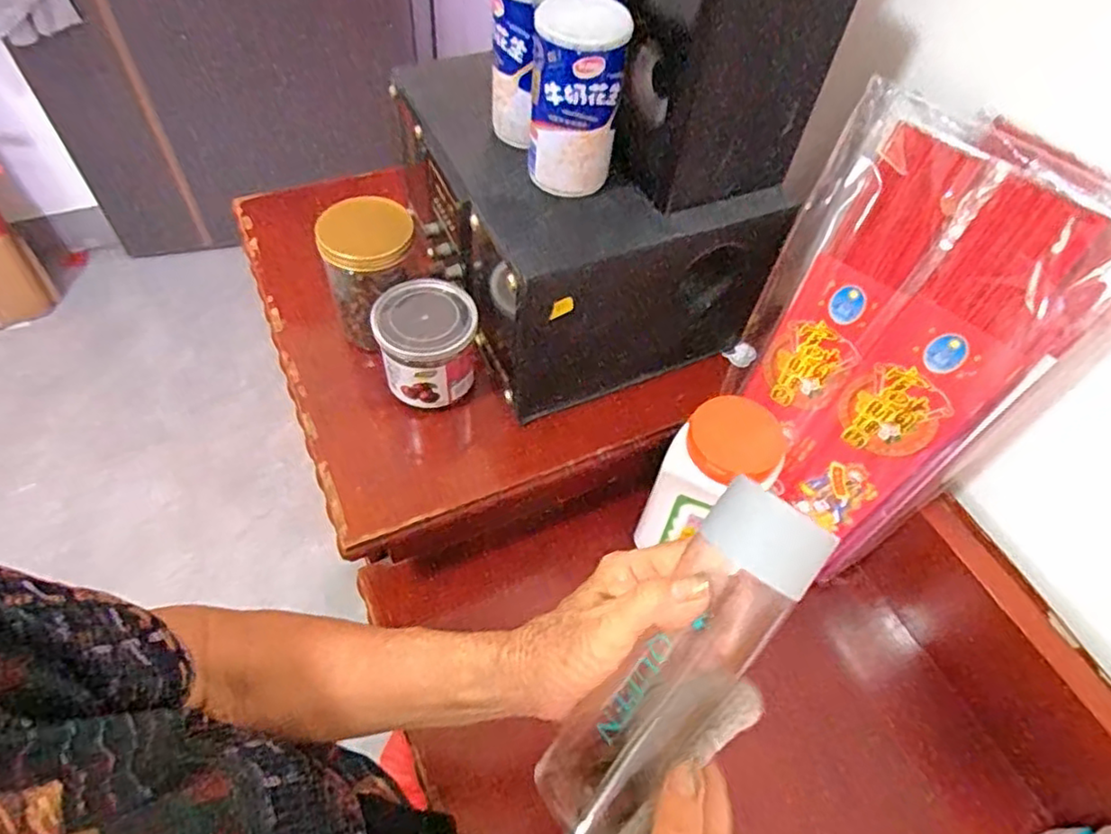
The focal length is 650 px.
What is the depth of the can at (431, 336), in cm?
57.8
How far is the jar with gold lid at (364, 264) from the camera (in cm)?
59.1
